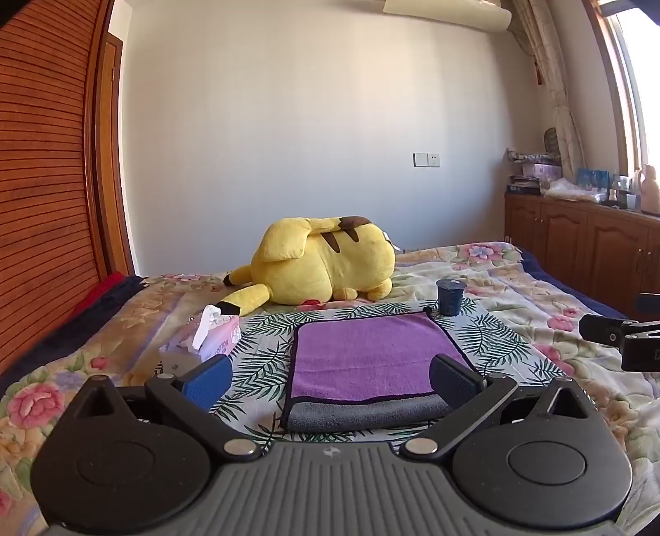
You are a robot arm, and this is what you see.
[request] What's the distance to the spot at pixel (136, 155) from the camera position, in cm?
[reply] Around 151.5 cm.
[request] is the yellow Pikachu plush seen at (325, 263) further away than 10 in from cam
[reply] Yep.
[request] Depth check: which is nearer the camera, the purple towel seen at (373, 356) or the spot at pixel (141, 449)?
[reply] The spot at pixel (141, 449).
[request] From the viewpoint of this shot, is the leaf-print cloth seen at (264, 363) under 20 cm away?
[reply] Nope.
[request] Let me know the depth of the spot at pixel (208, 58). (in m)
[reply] Around 1.370 m.
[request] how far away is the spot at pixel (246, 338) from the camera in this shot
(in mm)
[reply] Around 579 mm.
